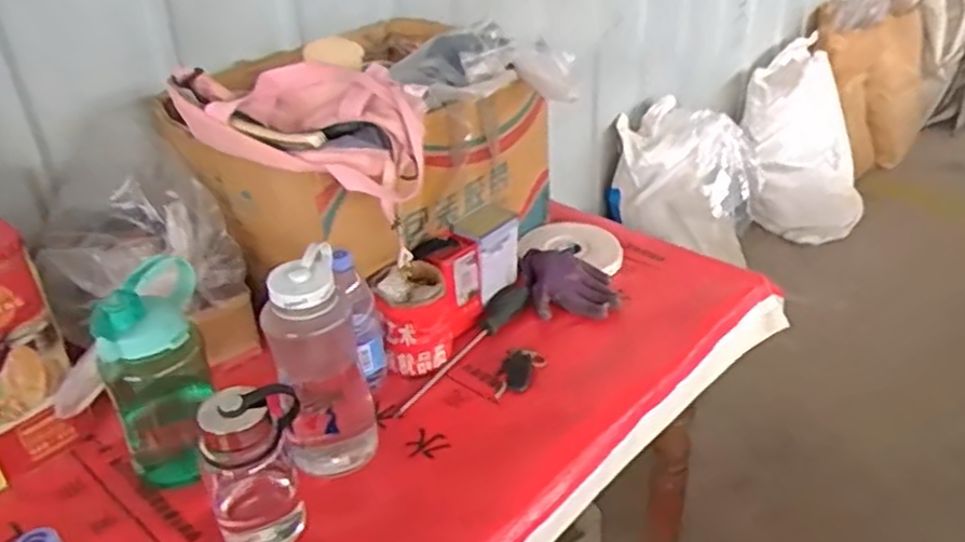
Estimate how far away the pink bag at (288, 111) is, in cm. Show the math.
Opposite edges: (171, 75), (422, 178)
Physical size ≈ 34.1 cm
Size in pixels = √((422 - 171)² + (178 - 75)²) = 271 px
Focal length ≈ 770 px
Distance from the camera = focal length · physical size / size in pixels = 770 · 34.1 / 271 = 96.9 cm
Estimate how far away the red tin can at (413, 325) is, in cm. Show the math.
Opposite edges: (395, 265), (420, 376)
Physical size ≈ 15.2 cm
Size in pixels = √((420 - 395)² + (376 - 265)²) = 114 px
Distance from the camera = focal length · physical size / size in pixels = 770 · 15.2 / 114 = 102.7 cm
